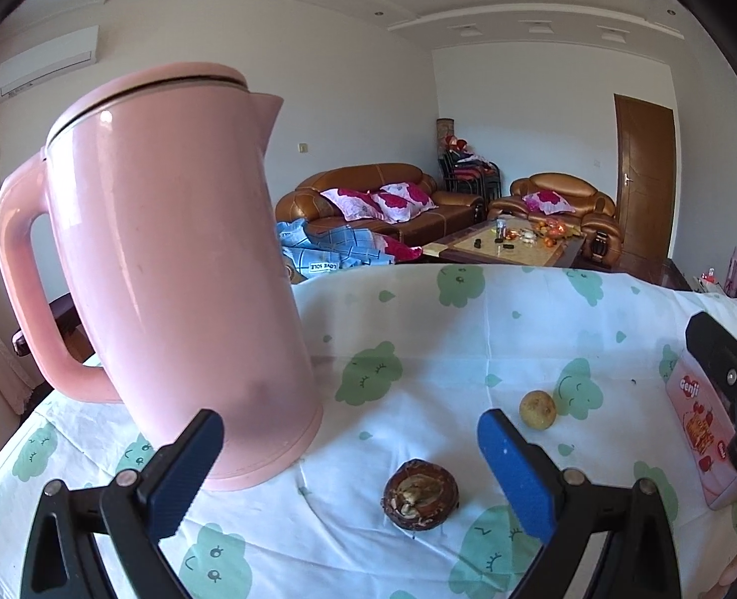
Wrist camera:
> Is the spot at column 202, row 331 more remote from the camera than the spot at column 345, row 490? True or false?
False
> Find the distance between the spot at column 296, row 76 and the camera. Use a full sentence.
The camera is separated from the spot at column 296, row 76 by 226.7 centimeters.
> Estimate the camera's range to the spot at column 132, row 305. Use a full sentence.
The spot at column 132, row 305 has a depth from the camera of 10.6 centimeters.
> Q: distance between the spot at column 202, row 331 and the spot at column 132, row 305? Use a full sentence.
The distance from the spot at column 202, row 331 to the spot at column 132, row 305 is 3.6 centimeters.
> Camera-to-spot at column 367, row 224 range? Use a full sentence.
The spot at column 367, row 224 sits 207.7 centimeters from the camera.
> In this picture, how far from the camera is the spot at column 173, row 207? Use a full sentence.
Relative to the camera, the spot at column 173, row 207 sits at a depth of 10.3 centimeters.
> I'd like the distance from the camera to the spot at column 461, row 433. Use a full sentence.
The camera depth at the spot at column 461, row 433 is 18.7 centimeters.
